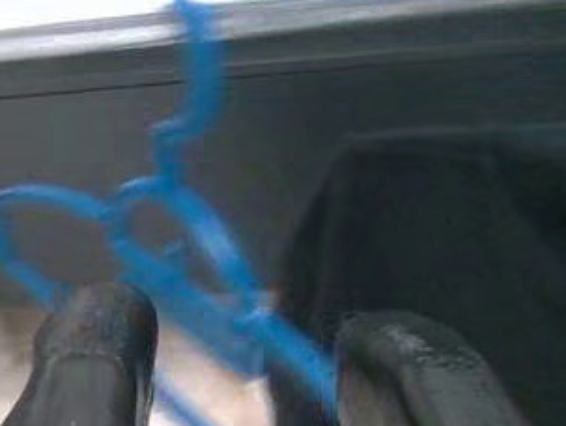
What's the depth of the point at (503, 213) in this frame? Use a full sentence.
In camera coordinates, the point at (503, 213) has a depth of 299 mm.
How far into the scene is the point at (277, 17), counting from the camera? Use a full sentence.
In camera coordinates, the point at (277, 17) has a depth of 230 mm.
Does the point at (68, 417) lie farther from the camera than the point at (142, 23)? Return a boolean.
False
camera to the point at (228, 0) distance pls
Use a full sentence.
The distance between the lens and the point at (228, 0) is 224 mm.
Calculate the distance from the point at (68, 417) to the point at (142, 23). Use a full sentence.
The vector from the point at (68, 417) to the point at (142, 23) has a length of 178 mm.
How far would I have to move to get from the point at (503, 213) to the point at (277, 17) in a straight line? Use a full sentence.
The Euclidean distance from the point at (503, 213) to the point at (277, 17) measures 124 mm.
